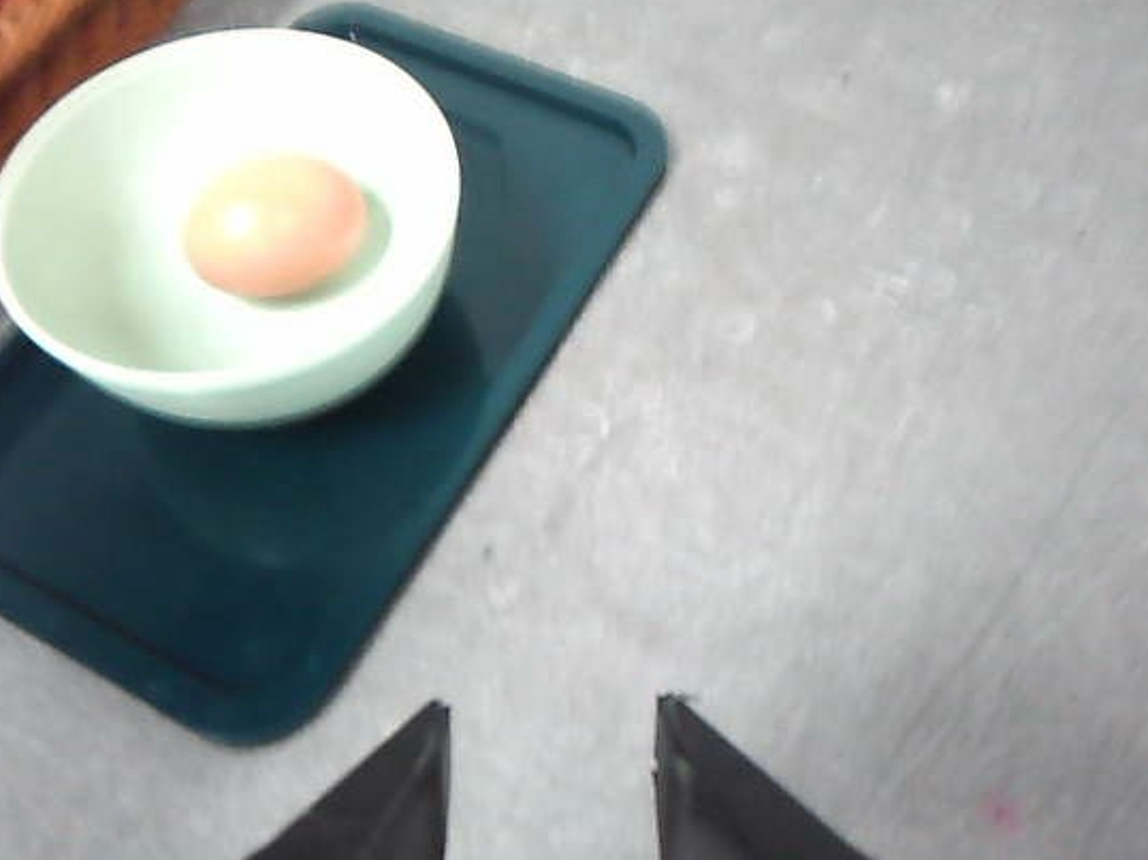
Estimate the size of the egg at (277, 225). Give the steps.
Actual span: about 5.8 cm
Edges: (193, 268), (357, 186)
Span in the image = sqrt((357 - 193)^2 + (268 - 186)^2) = 183 px
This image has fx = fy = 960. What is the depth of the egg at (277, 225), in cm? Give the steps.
Depth = focal length * actual span / span in the image = 960 * 5.8 / 183 = 30.4 cm
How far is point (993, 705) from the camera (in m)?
0.272
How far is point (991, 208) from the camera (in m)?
0.351
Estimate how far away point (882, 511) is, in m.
0.299
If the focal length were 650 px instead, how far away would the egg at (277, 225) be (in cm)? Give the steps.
Depth = focal length * actual span / span in the image = 650 * 5.8 / 183 = 20.6 cm
